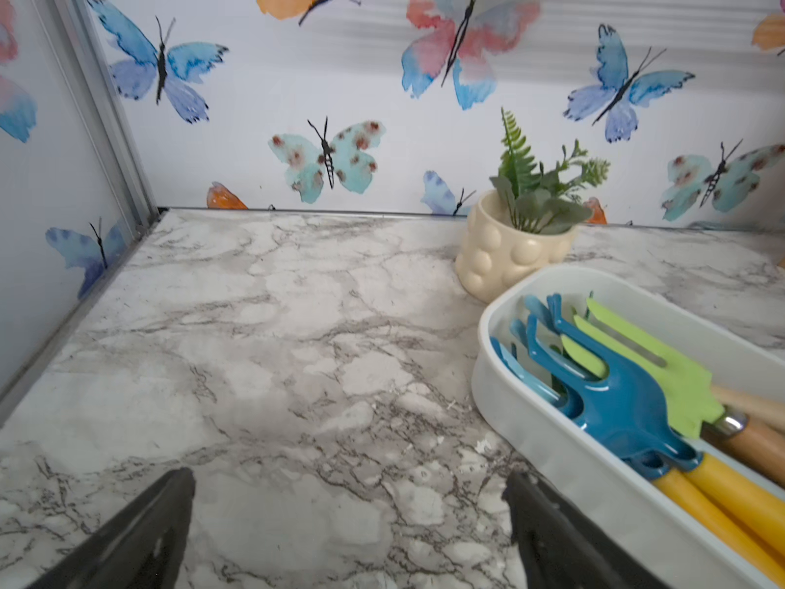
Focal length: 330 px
Question: Should the TCP slide left or right to align with the cream plant pot near column 502, row 254? Tell me briefly.
Answer: Right, judging by the image.

Question: Suppose you drive the end effector forward by 4 inches. Would you still come up short of the cream plant pot near column 502, row 254?
Answer: Yes.

